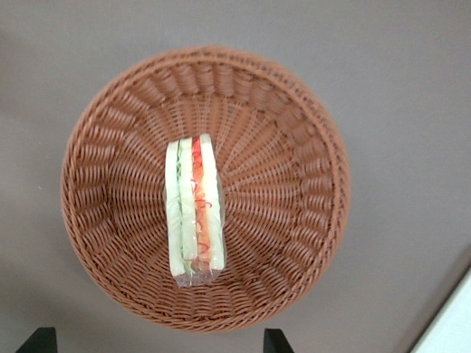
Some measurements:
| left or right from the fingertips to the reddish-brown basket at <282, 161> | right |
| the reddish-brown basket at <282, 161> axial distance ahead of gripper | 0.235 m |
